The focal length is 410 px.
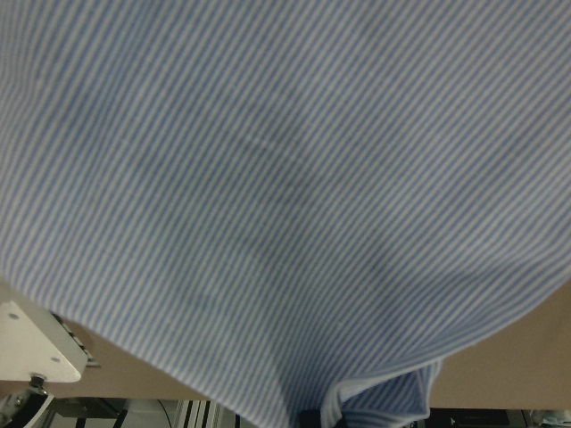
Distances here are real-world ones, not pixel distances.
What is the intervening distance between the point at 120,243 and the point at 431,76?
3.91 inches

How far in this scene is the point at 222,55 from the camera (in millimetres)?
109

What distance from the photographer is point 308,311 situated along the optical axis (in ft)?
0.444

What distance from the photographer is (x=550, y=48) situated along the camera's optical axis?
11.4 cm

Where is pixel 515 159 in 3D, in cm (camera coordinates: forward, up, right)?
(12.1, 1.6, 6.7)

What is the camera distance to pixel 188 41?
0.354ft

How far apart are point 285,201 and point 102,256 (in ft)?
0.181

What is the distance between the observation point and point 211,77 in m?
0.111

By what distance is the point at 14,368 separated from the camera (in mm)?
334

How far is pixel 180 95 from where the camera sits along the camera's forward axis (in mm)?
112

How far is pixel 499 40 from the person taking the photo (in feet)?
0.376

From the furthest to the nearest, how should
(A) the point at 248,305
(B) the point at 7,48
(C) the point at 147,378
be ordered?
(C) the point at 147,378, (A) the point at 248,305, (B) the point at 7,48

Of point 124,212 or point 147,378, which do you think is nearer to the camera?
point 124,212

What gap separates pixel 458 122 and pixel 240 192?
67 millimetres

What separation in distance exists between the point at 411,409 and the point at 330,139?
0.302 ft

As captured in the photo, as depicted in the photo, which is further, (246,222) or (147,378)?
(147,378)

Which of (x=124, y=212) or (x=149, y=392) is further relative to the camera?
(x=149, y=392)

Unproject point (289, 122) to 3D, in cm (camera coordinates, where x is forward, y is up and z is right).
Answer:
(11.8, 2.6, 0.1)

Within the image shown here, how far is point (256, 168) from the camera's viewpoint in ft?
0.403

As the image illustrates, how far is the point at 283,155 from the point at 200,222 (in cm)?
3.2

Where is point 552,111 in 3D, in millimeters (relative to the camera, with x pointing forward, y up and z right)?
(118, 29, 76)

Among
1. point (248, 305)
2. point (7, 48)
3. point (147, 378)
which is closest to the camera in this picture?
point (7, 48)

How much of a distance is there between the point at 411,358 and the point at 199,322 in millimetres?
68
